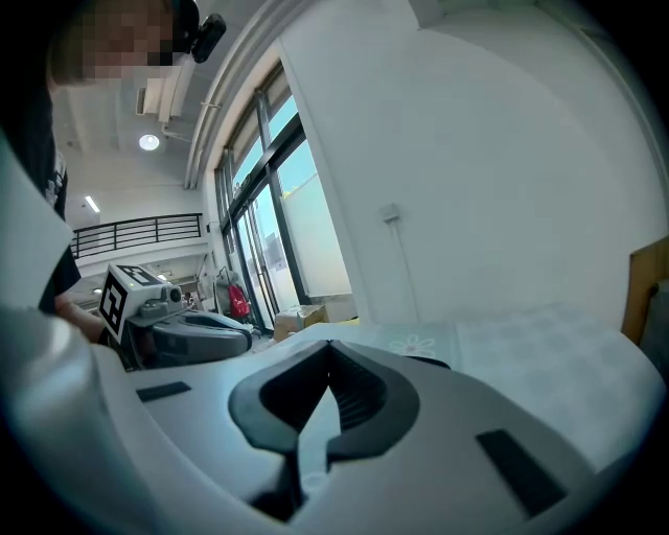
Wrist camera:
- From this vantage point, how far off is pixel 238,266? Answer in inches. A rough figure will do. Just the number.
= 117
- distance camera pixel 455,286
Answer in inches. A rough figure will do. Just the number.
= 25
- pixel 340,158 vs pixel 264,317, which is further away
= pixel 264,317
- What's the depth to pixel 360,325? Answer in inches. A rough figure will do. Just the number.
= 28
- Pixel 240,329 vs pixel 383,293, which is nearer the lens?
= pixel 240,329
